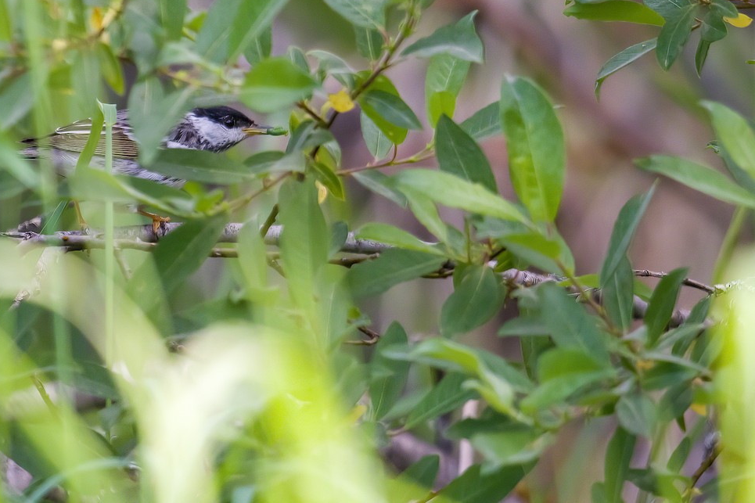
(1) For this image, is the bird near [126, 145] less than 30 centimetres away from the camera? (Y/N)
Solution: N.
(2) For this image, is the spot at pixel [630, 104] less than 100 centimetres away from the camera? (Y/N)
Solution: Y.
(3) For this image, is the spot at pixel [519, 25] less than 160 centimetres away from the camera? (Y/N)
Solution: Y.
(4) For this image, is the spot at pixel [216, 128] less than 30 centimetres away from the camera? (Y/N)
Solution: N.
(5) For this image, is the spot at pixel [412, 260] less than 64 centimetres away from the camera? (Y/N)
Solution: Y.
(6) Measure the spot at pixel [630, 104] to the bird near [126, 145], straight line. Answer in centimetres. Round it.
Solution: Approx. 25 centimetres.
